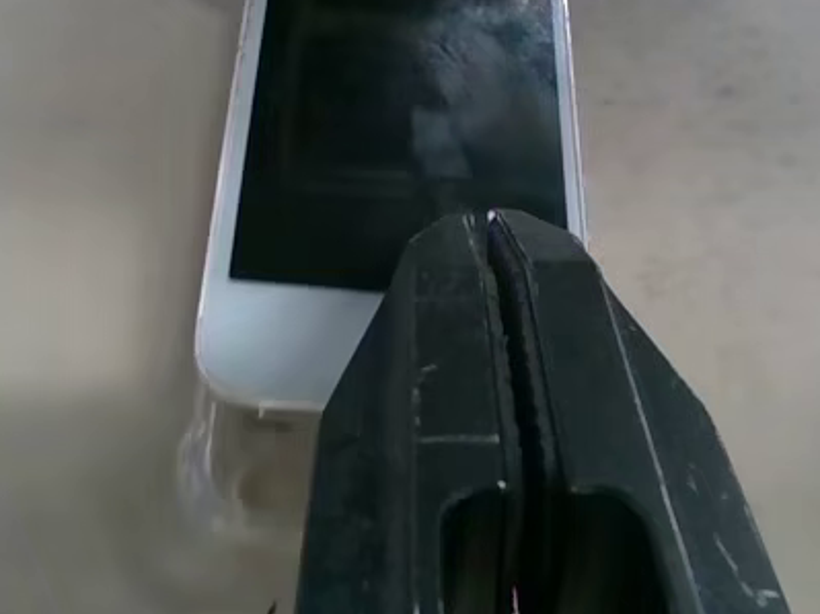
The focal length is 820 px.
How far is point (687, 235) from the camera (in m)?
0.14
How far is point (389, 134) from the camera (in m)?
0.12
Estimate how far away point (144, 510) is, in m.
0.10
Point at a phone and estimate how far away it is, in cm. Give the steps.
Position in the image: (403, 99)
Opposite edges: (230, 95), (578, 149)
Size in pixels = sqrt((578 - 230)^2 + (149 - 95)^2) = 352 px
Actual size ≈ 5.5 cm
Distance = focal length * actual size / size in pixels = 820 * 5.5 / 352 = 12.8 cm
